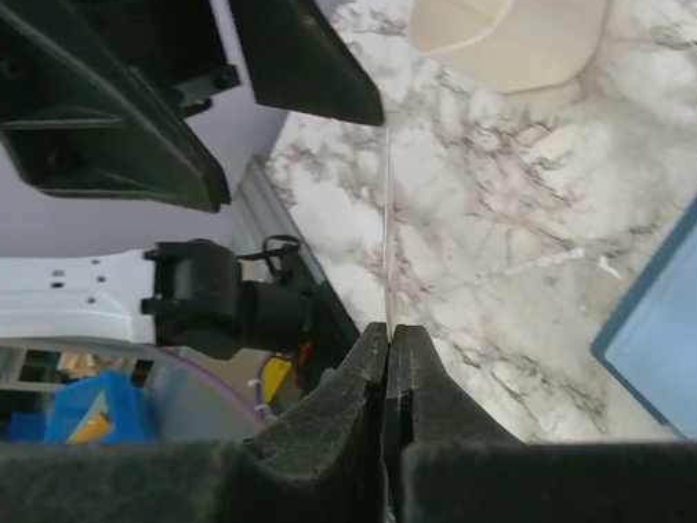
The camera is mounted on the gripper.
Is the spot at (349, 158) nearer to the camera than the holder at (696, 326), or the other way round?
The holder at (696, 326).
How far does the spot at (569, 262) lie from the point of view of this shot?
13.3 in.
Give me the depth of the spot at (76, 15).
6.8 in.
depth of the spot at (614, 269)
12.3 in.
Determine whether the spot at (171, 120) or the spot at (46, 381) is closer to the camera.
The spot at (171, 120).
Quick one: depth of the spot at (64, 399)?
36.6 in.
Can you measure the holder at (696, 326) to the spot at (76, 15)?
10.5 in.
